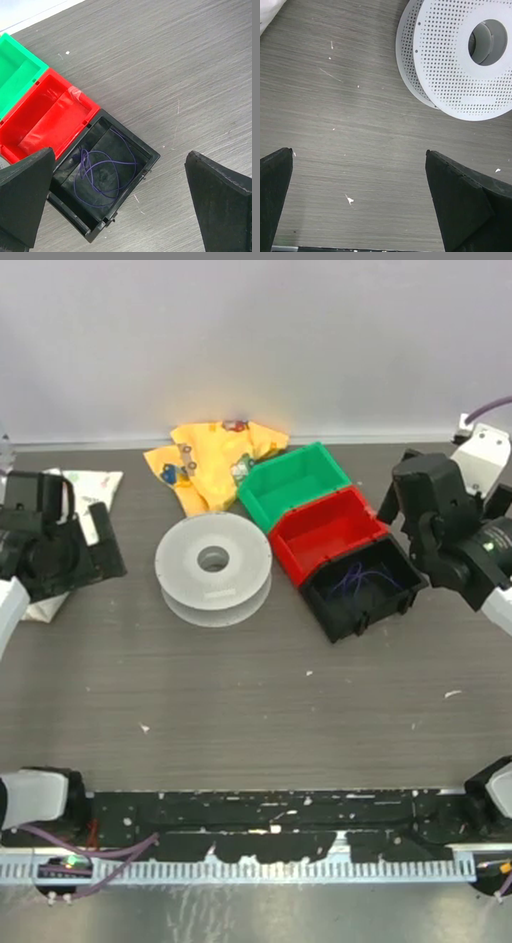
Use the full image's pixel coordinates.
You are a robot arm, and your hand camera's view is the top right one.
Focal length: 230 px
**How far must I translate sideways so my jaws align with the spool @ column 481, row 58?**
That's 17.0 cm right.

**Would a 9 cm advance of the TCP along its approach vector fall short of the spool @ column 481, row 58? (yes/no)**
Yes.

